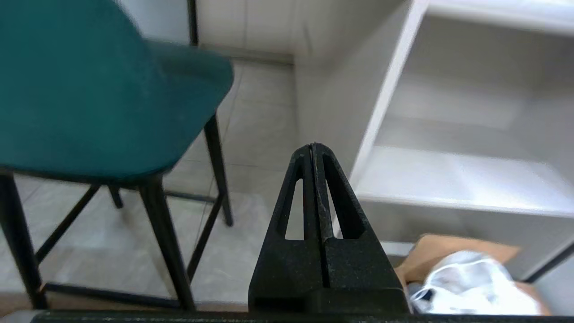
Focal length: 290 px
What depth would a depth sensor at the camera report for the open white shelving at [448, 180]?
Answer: 63.1 centimetres.
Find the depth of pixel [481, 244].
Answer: 65.6 centimetres.
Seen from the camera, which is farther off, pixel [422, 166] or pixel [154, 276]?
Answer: Pixel [154, 276].
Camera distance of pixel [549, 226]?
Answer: 71.9 centimetres.
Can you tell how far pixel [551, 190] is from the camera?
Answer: 65.6 centimetres.
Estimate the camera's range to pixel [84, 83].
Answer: 28.4 centimetres.
